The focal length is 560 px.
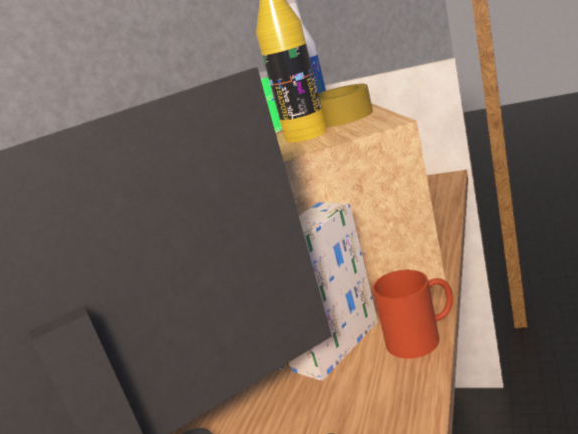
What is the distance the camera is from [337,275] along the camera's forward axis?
822 mm

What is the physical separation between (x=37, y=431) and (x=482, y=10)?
1.500 meters

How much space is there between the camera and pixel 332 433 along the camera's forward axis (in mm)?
697

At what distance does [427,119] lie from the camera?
142.8 cm

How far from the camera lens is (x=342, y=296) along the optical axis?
834 millimetres

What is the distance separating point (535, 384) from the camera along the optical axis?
5.483 ft

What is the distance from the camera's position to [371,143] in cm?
86.7

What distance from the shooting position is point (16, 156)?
0.524m

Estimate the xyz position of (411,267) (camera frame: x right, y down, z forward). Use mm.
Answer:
(209, 87, 949)

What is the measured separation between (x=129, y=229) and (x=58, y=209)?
7.3cm

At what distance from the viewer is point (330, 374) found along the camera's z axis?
81.8cm

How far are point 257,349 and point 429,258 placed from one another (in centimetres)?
38.7

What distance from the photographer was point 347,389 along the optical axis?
30.62 inches

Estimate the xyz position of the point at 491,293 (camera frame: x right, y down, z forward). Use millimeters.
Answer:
(799, 303, 2173)

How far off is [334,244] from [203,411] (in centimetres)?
29.3

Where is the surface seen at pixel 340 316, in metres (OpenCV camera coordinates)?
(0.077, 0.150, 0.833)

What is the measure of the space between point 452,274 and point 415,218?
145mm

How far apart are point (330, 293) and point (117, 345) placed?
0.323 meters
